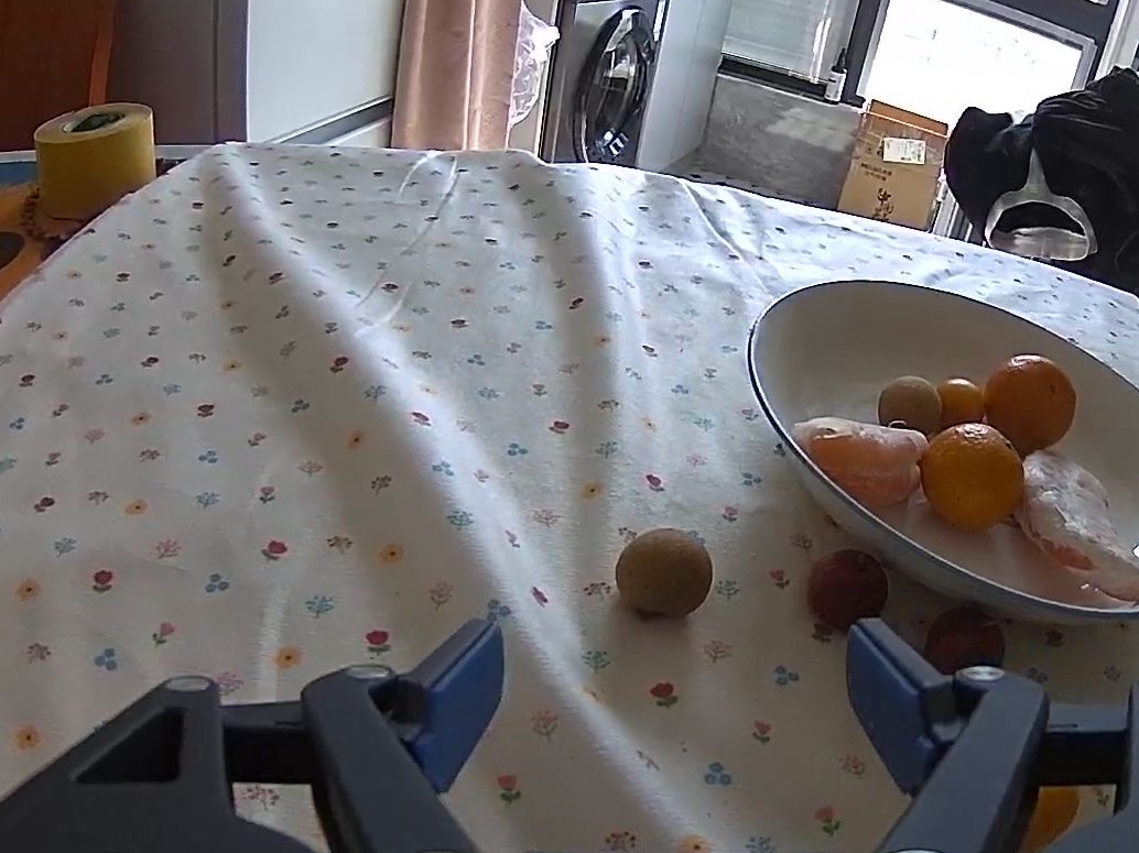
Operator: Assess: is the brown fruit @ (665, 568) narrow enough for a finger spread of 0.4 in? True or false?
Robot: False
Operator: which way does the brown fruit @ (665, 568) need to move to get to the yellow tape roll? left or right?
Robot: Left
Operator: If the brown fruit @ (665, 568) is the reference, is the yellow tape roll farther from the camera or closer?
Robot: Farther
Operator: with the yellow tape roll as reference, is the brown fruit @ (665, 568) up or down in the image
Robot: Down
